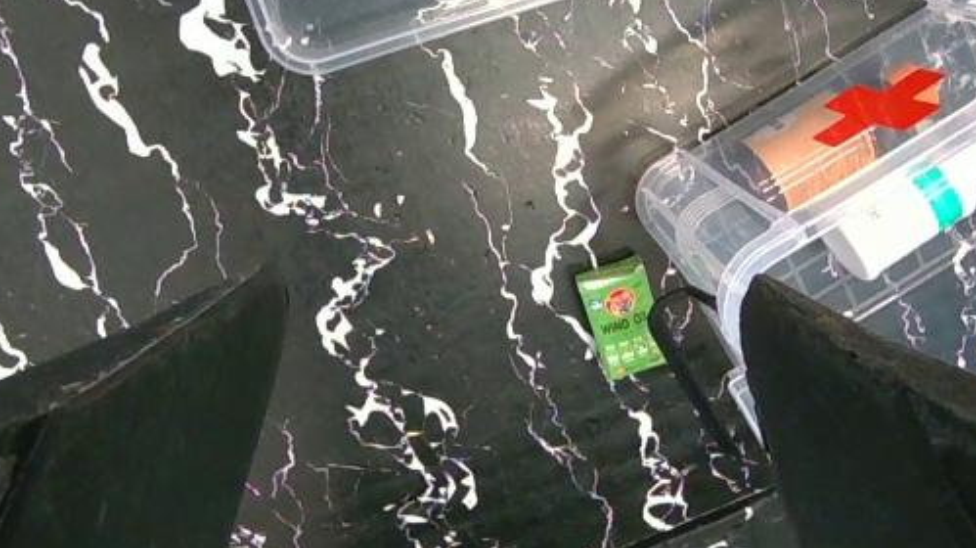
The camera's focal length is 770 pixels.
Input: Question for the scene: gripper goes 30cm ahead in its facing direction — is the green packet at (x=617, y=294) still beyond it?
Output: no
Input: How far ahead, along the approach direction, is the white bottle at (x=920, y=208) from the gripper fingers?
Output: about 14.6cm
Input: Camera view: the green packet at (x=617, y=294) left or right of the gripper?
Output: right
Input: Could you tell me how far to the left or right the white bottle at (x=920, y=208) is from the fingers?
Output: right 19.3cm
